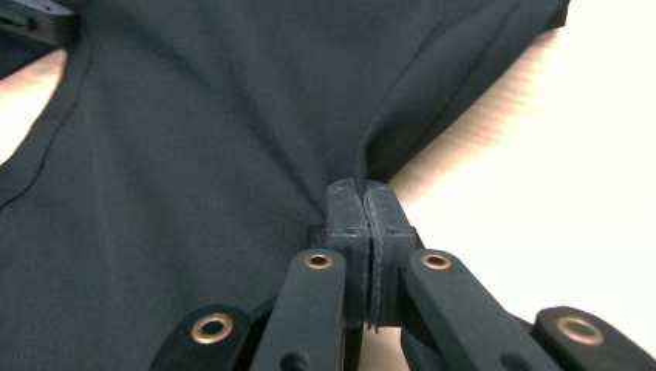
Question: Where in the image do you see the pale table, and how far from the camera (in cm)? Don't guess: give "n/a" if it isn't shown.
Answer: (559, 155), 14.5 cm

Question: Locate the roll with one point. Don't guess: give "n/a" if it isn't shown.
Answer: n/a

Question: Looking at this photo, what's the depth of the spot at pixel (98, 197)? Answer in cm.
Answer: 17.1

